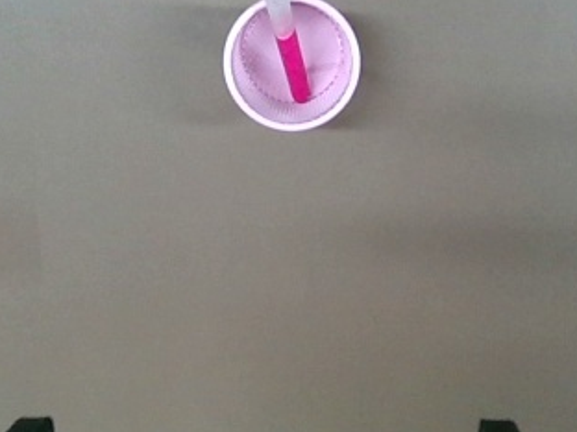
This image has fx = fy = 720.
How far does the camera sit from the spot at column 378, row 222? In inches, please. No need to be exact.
24 inches.
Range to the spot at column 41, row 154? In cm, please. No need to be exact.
59 centimetres.
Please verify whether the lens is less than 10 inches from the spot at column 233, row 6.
Nope.
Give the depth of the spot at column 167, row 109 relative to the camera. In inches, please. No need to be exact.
23 inches.
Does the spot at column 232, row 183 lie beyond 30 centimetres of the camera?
Yep.
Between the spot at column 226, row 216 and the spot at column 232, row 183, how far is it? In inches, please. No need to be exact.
1 inch.
